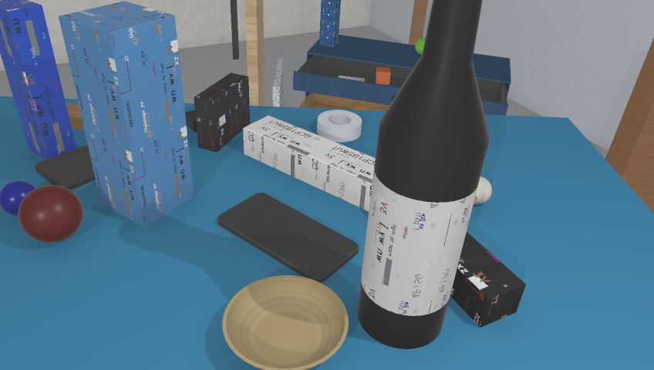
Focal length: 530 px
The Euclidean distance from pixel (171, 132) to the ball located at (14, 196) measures 172 mm.
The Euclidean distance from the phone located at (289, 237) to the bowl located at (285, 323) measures 111 mm.
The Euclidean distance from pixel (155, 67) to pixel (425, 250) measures 300 mm.
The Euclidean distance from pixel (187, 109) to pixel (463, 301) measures 506 mm.
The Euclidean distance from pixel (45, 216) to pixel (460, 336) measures 393 mm.
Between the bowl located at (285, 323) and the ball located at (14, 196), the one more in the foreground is the bowl.
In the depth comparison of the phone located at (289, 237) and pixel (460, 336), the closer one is pixel (460, 336).
